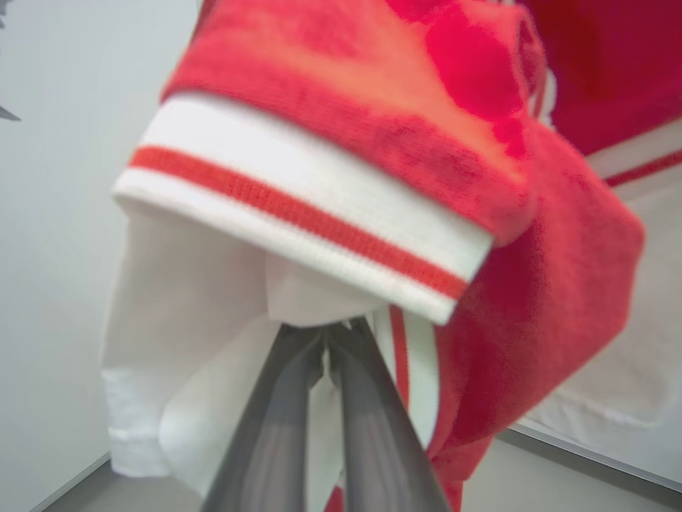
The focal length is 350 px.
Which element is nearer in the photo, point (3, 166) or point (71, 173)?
point (3, 166)

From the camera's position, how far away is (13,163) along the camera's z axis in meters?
0.415

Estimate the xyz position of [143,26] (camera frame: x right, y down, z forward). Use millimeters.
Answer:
(-304, -354, 503)

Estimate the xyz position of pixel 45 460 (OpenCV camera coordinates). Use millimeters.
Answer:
(-488, 340, 524)

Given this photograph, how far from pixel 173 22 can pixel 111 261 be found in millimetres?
407

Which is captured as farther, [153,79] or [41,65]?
[153,79]

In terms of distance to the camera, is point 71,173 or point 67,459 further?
point 67,459

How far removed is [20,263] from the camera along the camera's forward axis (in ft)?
1.467

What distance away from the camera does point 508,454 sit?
726mm

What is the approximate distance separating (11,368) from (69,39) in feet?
1.555

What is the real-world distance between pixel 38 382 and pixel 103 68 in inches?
19.17

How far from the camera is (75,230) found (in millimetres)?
498

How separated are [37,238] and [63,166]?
0.110 metres

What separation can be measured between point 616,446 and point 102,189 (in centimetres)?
96.0

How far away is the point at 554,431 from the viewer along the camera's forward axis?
0.669 m

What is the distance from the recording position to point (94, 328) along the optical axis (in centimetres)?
55.3

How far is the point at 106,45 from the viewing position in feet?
1.527

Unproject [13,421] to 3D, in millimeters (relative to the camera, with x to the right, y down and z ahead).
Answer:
(-494, 251, 473)

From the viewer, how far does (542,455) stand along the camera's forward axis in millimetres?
727

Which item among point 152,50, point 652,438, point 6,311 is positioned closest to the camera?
point 6,311

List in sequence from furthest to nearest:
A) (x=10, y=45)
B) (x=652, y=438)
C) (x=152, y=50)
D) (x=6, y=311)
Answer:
(x=652, y=438), (x=152, y=50), (x=6, y=311), (x=10, y=45)

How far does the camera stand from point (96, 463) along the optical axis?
2.094 feet

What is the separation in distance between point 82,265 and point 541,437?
34.34 inches
